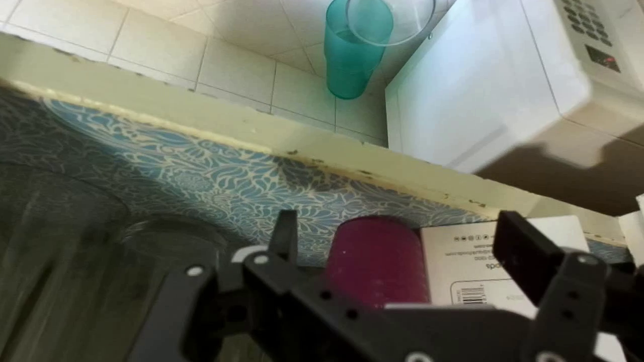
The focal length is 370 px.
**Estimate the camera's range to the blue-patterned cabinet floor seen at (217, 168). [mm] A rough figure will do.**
approx. 182 mm

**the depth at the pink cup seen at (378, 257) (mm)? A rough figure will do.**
approx. 219 mm

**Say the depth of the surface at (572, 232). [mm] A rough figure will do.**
approx. 223 mm

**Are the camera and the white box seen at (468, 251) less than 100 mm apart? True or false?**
false

